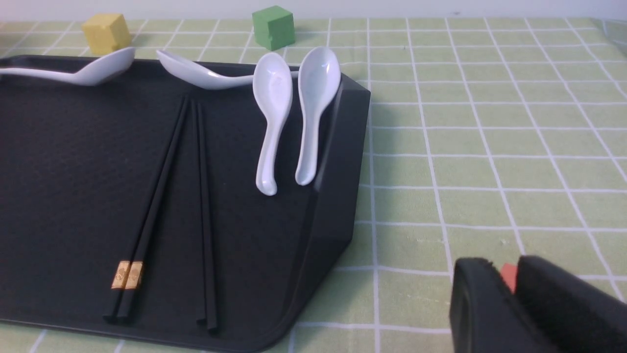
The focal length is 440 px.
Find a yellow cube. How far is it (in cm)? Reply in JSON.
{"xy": [105, 28], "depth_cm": 51.0}
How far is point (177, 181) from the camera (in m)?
0.352
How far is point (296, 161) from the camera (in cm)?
36.6
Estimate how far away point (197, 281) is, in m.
0.281
